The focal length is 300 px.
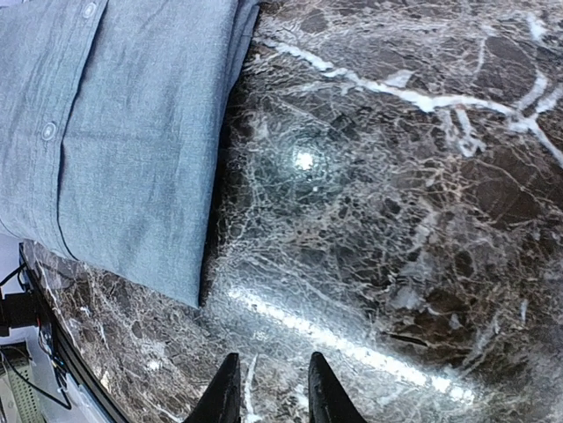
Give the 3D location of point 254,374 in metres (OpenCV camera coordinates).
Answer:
(-0.011, 0.094, 0.158)

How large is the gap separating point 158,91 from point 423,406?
0.691 ft

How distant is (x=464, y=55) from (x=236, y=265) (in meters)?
0.157

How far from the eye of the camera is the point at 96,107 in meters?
0.162

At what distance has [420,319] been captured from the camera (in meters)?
0.112

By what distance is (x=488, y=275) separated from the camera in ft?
0.320

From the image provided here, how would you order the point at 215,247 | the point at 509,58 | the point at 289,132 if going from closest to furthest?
the point at 509,58 → the point at 289,132 → the point at 215,247

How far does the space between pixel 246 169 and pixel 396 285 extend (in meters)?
0.097

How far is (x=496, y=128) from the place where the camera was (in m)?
0.096

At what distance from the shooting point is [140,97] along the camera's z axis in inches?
6.08

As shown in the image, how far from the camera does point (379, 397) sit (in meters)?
0.119

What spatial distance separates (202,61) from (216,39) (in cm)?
1.5

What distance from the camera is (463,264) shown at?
104 mm

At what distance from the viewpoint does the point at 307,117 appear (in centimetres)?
14.3

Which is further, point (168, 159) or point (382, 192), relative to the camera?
point (168, 159)

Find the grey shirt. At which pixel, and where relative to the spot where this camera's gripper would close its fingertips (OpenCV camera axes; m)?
(113, 131), offset (-0.095, -0.100, 0.064)

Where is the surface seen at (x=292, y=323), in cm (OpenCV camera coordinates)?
(1.0, 5.6, 14.5)
